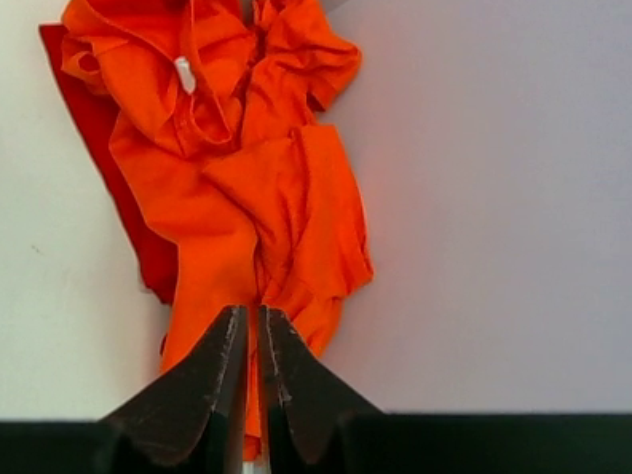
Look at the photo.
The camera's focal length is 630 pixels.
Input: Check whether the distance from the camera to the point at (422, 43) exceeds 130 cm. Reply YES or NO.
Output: NO.
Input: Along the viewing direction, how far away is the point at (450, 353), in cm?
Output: Estimated at 47.4 cm.
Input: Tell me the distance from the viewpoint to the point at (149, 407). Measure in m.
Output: That's 0.084 m.
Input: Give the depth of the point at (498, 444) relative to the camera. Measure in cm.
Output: Its depth is about 3.4 cm.
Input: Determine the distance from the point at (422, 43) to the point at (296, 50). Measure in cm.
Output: Close to 11.4 cm.
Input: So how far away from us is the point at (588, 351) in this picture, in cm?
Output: Estimated at 40.8 cm.
